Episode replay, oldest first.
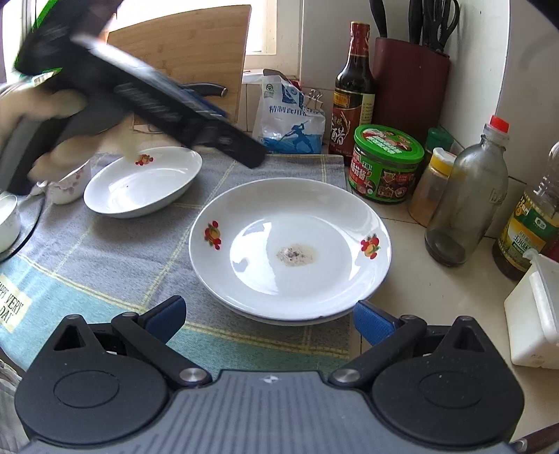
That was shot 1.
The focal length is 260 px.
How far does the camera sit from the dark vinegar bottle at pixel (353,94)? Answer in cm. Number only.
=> 32.9
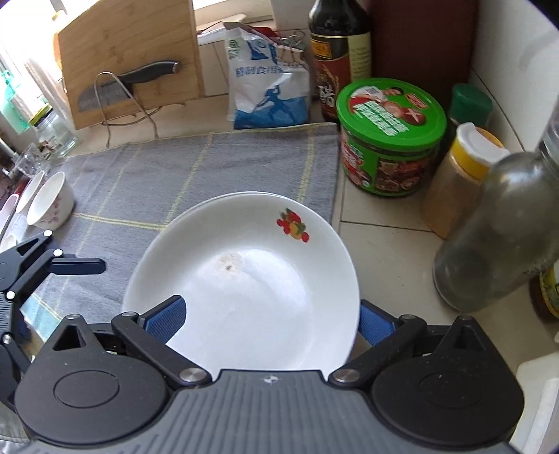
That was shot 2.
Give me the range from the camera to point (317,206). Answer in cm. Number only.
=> 24.3
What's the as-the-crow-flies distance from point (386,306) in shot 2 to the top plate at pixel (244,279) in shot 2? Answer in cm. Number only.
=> 11.2
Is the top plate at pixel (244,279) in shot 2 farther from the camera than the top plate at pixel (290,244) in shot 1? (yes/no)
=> No
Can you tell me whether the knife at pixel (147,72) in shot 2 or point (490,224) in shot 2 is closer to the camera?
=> point (490,224) in shot 2
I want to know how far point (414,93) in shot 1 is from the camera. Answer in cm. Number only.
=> 30.6
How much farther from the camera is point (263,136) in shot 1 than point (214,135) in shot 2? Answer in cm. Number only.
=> 8.2
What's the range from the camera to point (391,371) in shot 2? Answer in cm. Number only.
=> 5.3
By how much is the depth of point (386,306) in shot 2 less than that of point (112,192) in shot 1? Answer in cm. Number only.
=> 15.1
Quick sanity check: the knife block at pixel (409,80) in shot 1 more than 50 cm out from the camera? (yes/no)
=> No
